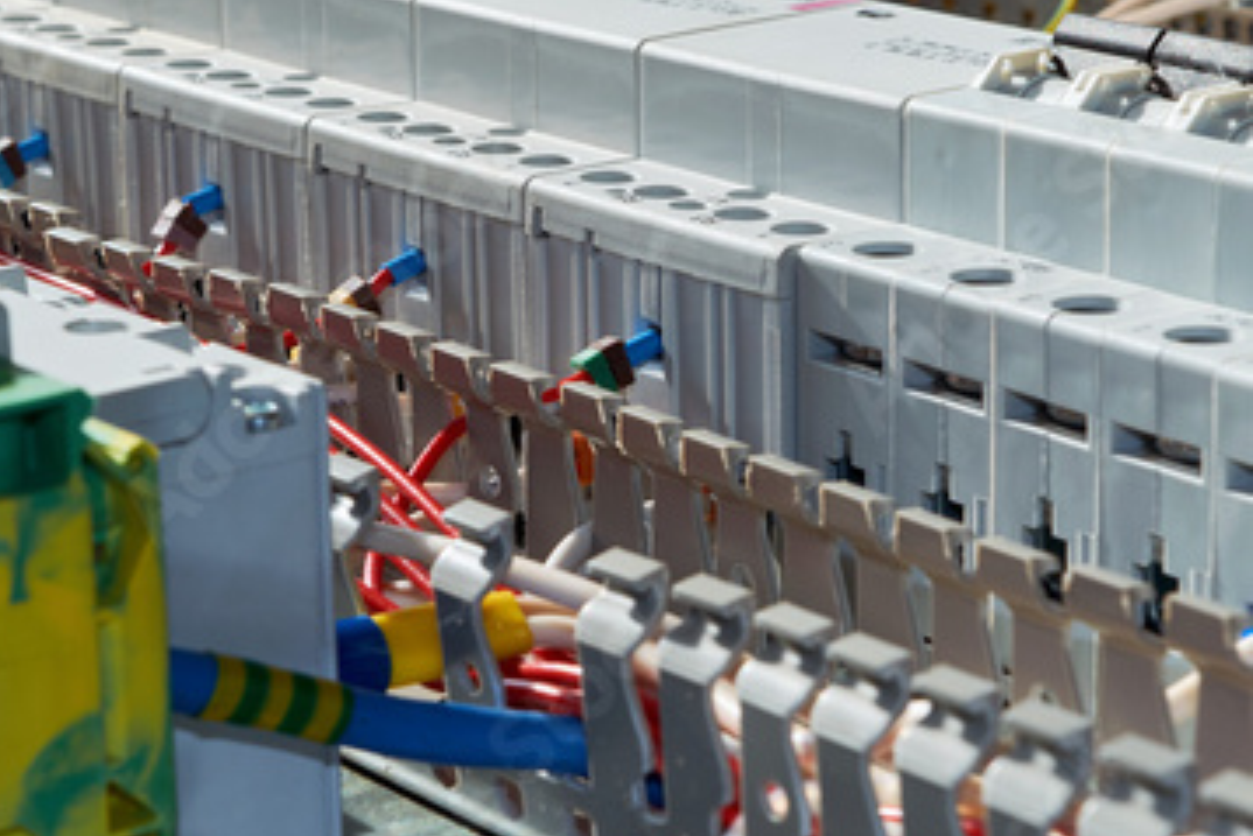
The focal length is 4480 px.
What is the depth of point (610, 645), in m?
0.39
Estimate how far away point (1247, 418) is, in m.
0.41
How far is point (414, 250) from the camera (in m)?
0.49
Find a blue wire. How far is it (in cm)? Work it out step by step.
Location: (418, 725)
Opposite edges: (173, 680), (582, 757)
Size in pixels = sqrt((582 - 173)^2 + (757 - 680)^2) = 416 px
Physical size ≈ 3.7 cm
Distance = focal length * physical size / size in pixels = 4480 * 3.7 / 416 = 39.8 cm
